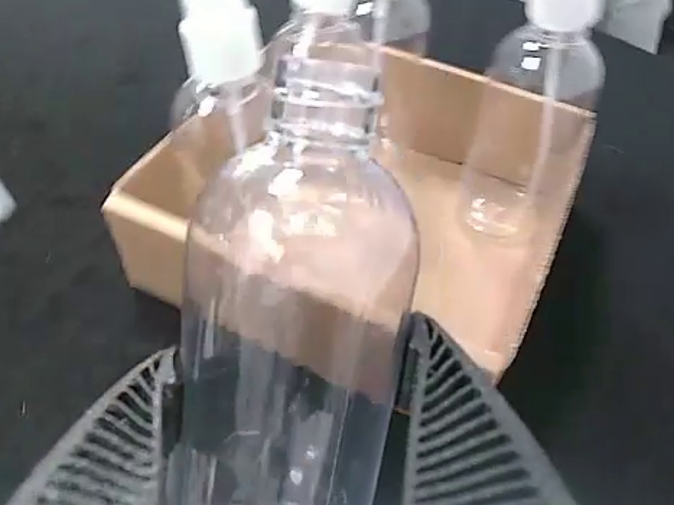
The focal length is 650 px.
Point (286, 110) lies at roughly 4.3 inches from the camera.
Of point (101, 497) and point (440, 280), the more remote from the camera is point (440, 280).
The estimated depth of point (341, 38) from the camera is 9.8 inches.
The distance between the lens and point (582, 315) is 10.9 inches.
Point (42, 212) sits 11.9 inches from the camera.
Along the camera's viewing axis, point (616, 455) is 9.4 inches out.
